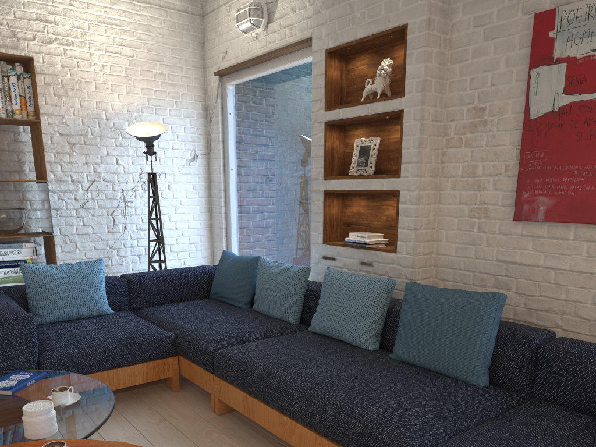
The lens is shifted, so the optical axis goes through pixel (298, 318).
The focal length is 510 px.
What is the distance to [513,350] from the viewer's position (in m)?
2.24

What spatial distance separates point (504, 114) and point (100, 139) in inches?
131

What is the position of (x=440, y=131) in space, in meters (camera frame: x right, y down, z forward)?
(0.81, -1.06, 2.89)

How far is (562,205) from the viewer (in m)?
2.40

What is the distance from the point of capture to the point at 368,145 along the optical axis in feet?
10.7

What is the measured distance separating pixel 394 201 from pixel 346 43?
1002 millimetres

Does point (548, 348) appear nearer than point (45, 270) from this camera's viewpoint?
Yes

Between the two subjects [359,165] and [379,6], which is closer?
[379,6]

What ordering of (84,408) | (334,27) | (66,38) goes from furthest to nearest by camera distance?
(66,38), (334,27), (84,408)

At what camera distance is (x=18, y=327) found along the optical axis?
8.58 feet

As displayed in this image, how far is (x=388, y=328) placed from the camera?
279cm

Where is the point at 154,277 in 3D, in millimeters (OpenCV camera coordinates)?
(-1094, -311, 3867)

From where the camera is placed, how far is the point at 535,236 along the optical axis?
2.56m

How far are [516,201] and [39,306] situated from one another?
2.90m

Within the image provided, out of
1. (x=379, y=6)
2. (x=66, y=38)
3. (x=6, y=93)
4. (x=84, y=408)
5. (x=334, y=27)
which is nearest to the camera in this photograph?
(x=84, y=408)

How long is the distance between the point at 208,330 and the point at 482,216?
1724 millimetres

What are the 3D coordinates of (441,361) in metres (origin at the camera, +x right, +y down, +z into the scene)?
(0.66, 0.20, 2.34)

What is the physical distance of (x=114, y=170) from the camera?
4.49 metres

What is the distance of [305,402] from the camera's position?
2.22 meters

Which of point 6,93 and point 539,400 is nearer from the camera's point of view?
point 539,400

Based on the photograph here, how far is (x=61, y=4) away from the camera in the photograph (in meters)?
4.00

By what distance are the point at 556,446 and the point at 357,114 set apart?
2282mm

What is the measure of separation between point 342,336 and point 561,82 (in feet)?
5.25
